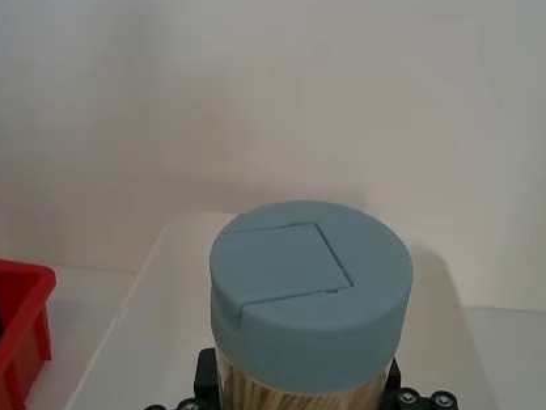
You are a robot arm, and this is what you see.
distance camera to the surface at (37, 315): 34.4 cm
true distance the surface at (250, 244) to the surface at (63, 287): 39.9 cm
direct distance the surface at (94, 203)–the surface at (197, 94): 14.1 cm
